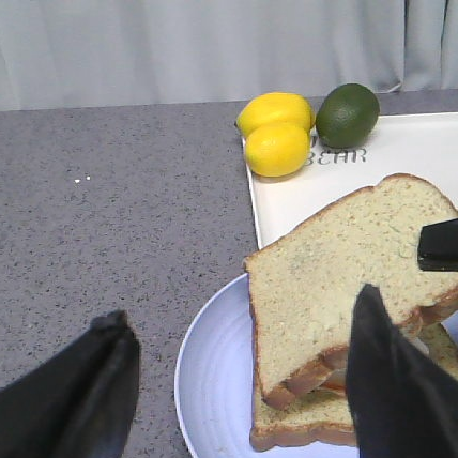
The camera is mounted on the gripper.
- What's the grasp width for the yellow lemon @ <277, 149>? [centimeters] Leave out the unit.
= 6.7
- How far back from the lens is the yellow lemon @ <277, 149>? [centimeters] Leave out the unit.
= 53.8
